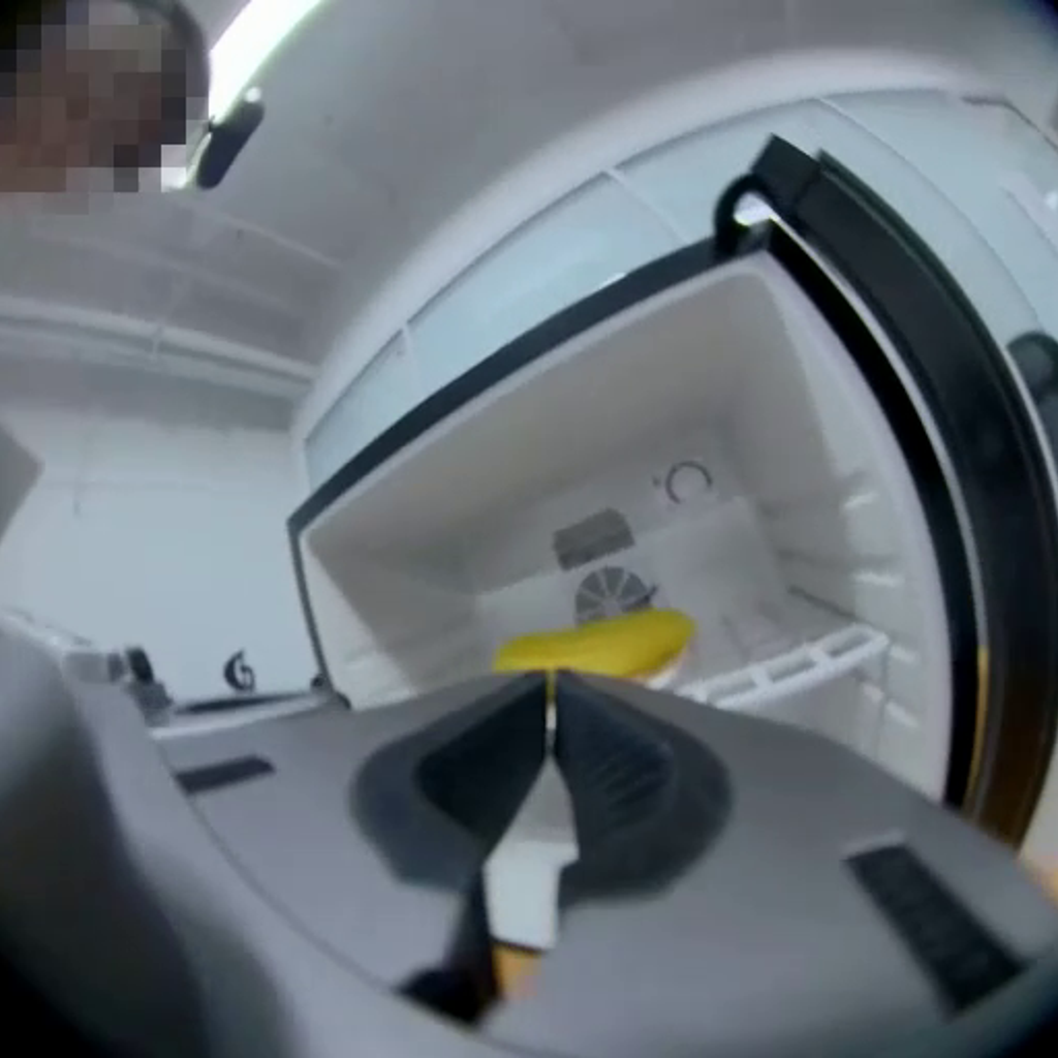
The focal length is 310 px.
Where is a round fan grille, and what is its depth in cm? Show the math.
Location: (608, 594)
Edges: (574, 599), (645, 583)
Span in pixels = √((645 − 574)² + (599 − 583)²) = 73 px
Real span ≈ 7.7 cm
Distance = focal length × real span ÷ span in pixels = 310 × 7.7 ÷ 73 = 32.7 cm
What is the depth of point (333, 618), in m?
0.221
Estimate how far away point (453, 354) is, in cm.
107.2
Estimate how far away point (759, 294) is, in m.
0.106
